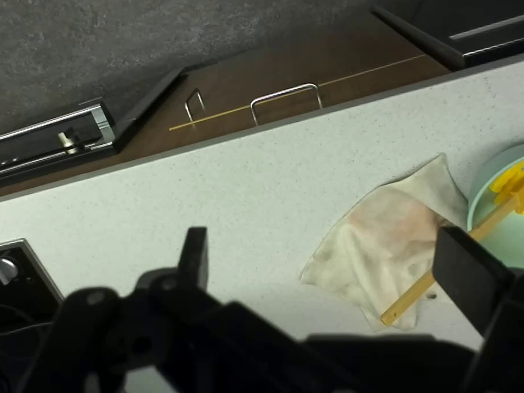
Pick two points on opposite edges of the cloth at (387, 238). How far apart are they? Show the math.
Real span ~ 25.5 cm
Endpoints: (343, 297), (446, 163)
Apparent span = sqrt((446 - 343)**2 + (297 - 163)**2) = 169 px
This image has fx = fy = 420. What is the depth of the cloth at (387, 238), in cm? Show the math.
Depth = focal length * real span / apparent span = 420 * 25.5 / 169 = 63.4 cm
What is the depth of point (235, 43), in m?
1.441
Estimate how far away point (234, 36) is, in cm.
142.9
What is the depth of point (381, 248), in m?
0.616
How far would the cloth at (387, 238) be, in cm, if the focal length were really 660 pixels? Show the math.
Depth = focal length * real span / apparent span = 660 * 25.5 / 169 = 99.6 cm
